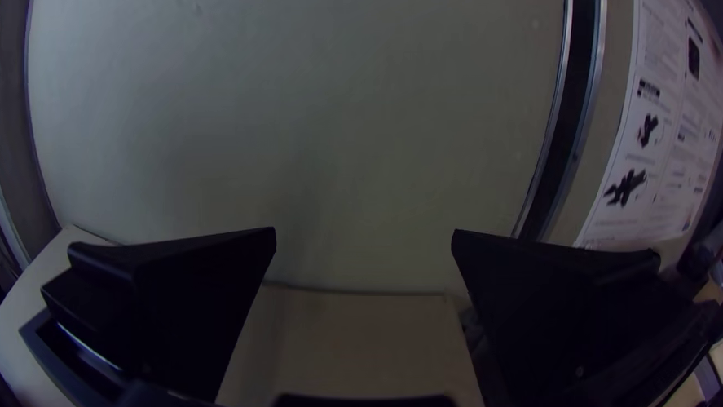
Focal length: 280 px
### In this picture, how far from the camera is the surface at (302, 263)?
586 mm.

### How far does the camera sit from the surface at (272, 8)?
342 mm.

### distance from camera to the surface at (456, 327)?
533 mm.

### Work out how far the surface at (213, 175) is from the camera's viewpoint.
486 mm.

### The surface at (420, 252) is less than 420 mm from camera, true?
No.

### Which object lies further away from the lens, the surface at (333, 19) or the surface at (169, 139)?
The surface at (169, 139).

